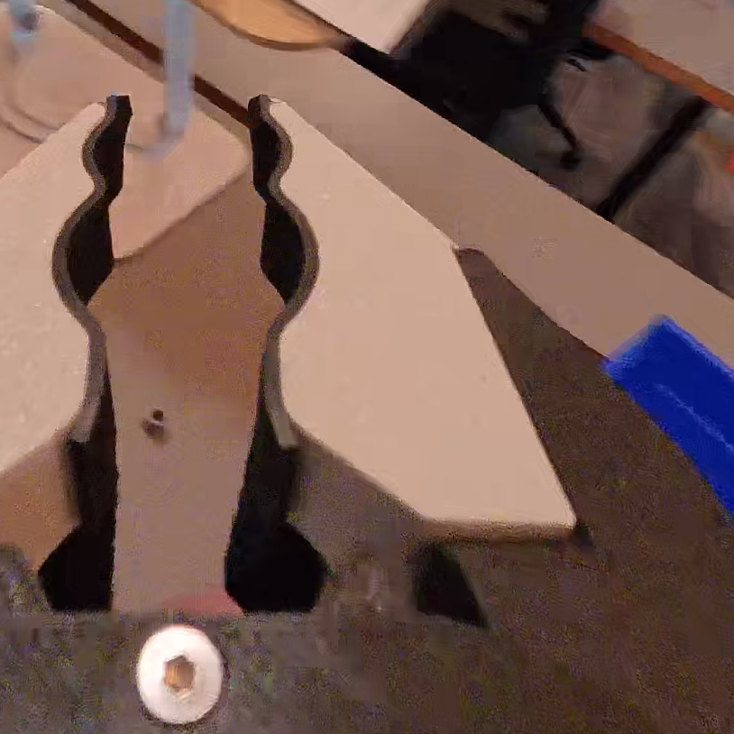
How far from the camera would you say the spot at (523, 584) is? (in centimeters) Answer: Roughly 7.0 cm from the viewpoint.
